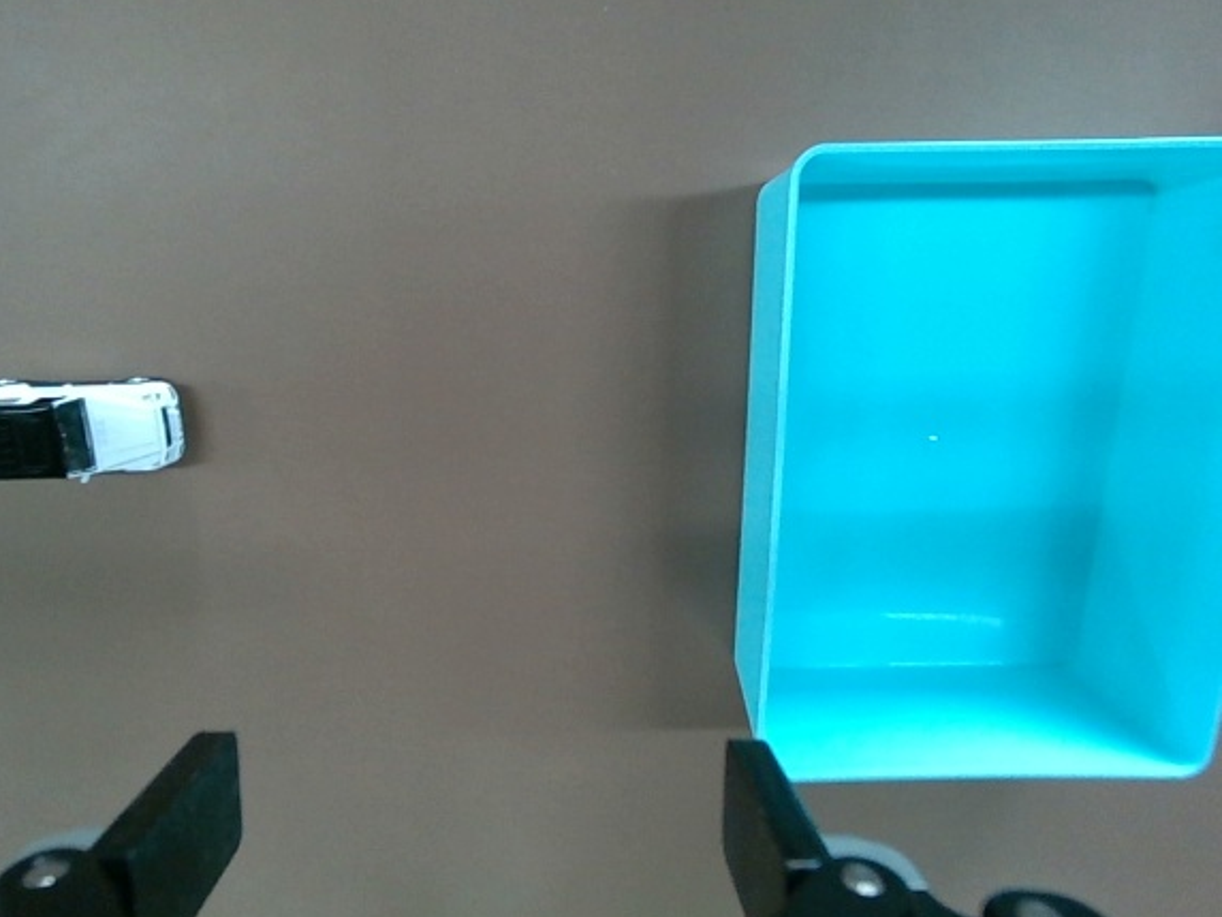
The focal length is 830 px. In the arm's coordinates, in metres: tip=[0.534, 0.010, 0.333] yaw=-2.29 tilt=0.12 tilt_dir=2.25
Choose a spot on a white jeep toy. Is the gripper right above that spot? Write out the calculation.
White jeep toy: at (9, 428)
Where the gripper would land: (530, 419)
Error right in the picture ~ -0.280 m
Error up in the picture ~ 0.009 m
Picture right, in the arm's axes = (cos(yaw), sin(yaw)) = (cos(-2.29), sin(-2.29)) = (-0.659, -0.752)
Picture up, in the arm's axes = (-sin(yaw), cos(yaw)) = (0.752, -0.659)
Move = error right * picture right + error up * picture up = -0.280 * (-0.659, -0.752) + 0.009 * (0.752, -0.659) = (0.191, 0.205) m
Goal = tip + move = (0.534, 0.010) + (0.191, 0.205) = (0.725, 0.215) m
Distance to move = sqrt(0.191**2 + 0.205**2) = 0.280 m
Lined up (within 0.02 m)? 0.280 >= 0.02, so no
